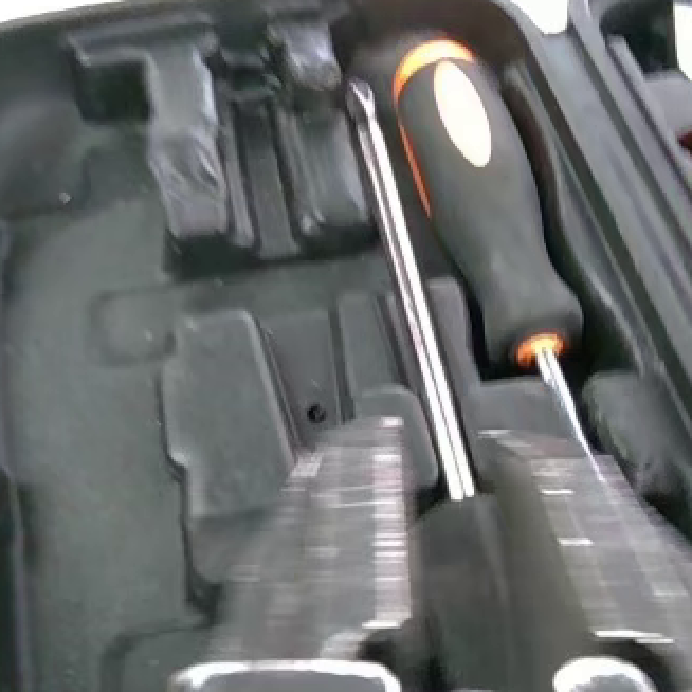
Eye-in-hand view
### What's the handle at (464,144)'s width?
21 mm.

